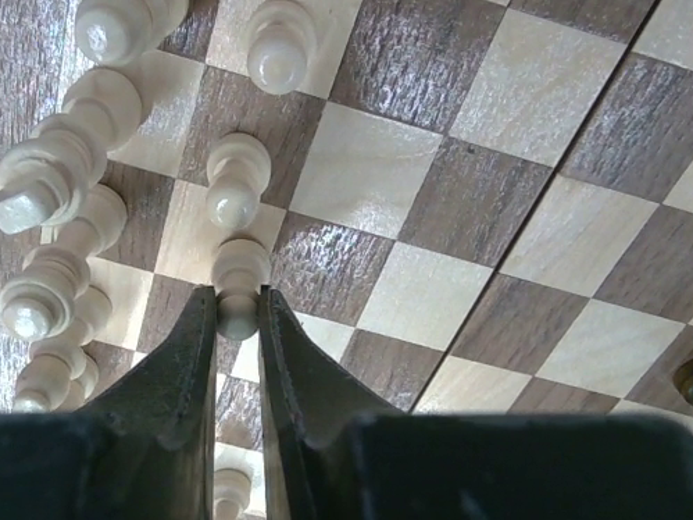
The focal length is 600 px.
* **nearer of the surface at (252, 373) and the surface at (420, 220):** The surface at (420, 220).
* **nearer of the surface at (383, 267) and the surface at (317, 10):** The surface at (317, 10).
* **nearer of the surface at (147, 312) and the surface at (221, 501):** The surface at (147, 312).
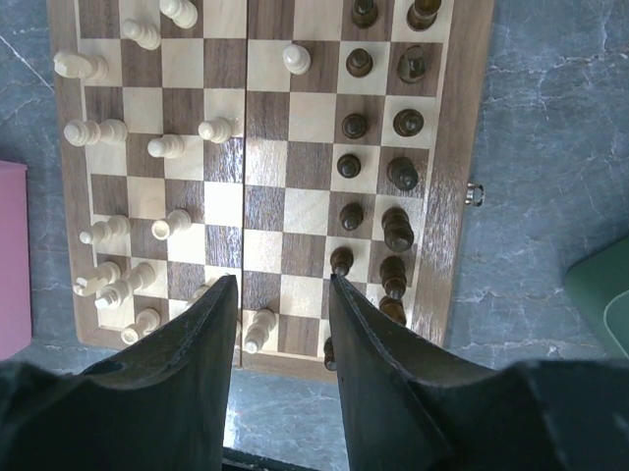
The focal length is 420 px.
* **nearer of the surface at (8, 190) and the surface at (197, 20):** The surface at (197, 20).
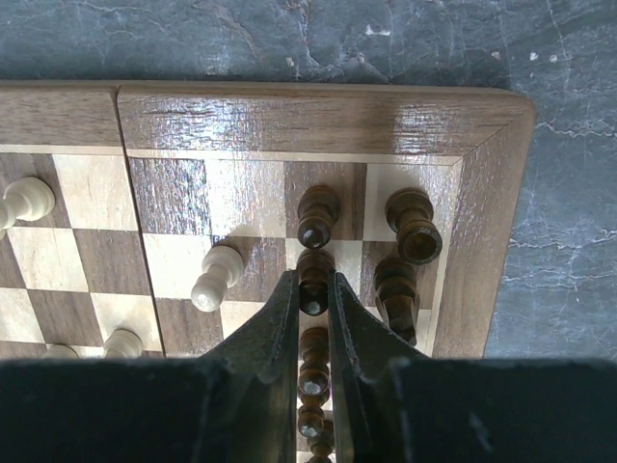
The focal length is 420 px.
* **nearer of the surface at (395, 55) and the surface at (515, 318):** The surface at (395, 55).
